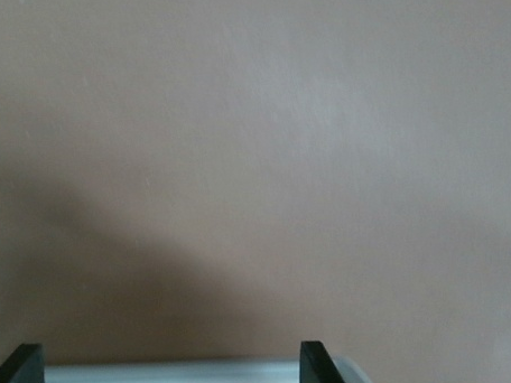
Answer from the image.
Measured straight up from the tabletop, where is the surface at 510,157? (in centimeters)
0.0
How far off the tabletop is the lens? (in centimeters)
30.0
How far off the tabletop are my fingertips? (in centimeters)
15.2
